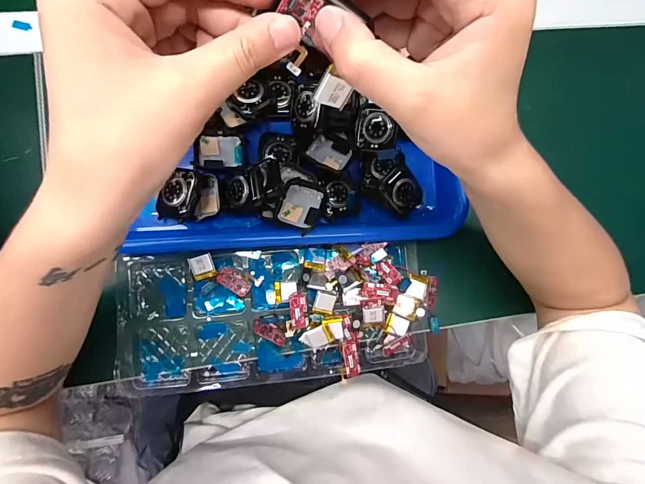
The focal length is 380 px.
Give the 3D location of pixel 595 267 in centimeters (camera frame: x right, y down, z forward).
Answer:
(19.4, 1.8, 26.9)

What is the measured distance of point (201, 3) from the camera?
163 mm

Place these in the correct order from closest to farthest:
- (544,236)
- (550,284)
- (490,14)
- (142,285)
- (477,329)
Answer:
(490,14) → (544,236) → (550,284) → (142,285) → (477,329)

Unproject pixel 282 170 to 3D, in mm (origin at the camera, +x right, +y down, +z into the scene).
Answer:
(-34, -61, 323)

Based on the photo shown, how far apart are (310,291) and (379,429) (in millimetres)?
132

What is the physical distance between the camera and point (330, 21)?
5.97 inches

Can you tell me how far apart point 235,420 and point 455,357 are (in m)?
0.558

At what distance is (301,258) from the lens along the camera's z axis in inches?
13.22

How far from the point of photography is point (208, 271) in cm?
32.5

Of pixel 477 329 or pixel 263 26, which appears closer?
pixel 263 26

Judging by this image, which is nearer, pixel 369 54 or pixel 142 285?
pixel 369 54

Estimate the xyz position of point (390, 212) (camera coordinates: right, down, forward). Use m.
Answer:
(0.061, -0.026, 0.338)

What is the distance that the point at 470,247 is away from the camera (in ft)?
1.161

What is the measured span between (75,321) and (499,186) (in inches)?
10.40

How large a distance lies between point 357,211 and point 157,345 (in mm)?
211

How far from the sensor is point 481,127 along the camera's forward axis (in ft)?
0.547

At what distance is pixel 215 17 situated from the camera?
0.533 ft

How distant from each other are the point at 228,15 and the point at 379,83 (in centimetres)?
7.3

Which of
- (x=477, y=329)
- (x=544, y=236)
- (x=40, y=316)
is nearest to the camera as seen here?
(x=40, y=316)

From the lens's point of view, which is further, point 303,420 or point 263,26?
point 303,420

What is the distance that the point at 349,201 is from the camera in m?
0.336

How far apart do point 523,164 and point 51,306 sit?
26.4 cm

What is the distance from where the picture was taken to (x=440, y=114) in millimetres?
160
